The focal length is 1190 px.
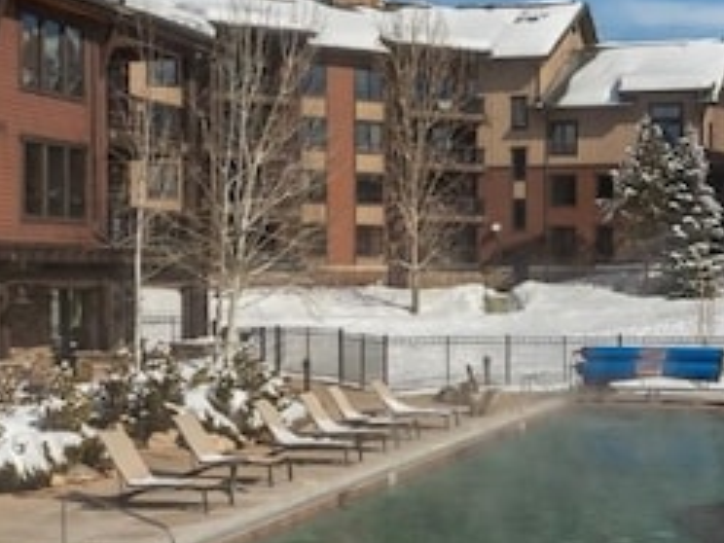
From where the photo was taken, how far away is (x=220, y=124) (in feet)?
117

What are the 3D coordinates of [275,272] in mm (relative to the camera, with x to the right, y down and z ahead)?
(-3051, 76, 44932)

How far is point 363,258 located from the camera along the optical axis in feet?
181

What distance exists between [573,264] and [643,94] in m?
8.74

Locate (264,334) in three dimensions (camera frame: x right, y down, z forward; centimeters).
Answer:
(-287, 192, 3698)

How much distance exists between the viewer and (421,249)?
175ft

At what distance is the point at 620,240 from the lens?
53535mm

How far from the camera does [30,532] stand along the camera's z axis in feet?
46.7

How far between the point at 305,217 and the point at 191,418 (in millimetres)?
35042

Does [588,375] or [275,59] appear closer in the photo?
[588,375]

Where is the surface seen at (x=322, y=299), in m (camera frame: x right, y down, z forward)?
(-1.53, 1.17, 50.32)

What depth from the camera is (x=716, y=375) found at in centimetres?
3124

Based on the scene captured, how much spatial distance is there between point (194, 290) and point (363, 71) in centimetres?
2090

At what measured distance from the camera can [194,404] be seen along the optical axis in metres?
20.3

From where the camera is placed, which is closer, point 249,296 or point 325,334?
point 325,334

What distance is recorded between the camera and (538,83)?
5816cm

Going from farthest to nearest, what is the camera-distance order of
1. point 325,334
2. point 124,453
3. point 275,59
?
1. point 275,59
2. point 325,334
3. point 124,453

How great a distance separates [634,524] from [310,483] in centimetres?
462

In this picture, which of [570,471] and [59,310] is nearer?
[570,471]

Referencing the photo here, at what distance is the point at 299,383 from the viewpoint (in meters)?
30.1

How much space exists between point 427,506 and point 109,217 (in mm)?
18542

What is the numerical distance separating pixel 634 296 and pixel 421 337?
1213 cm

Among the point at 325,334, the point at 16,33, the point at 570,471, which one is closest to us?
the point at 570,471
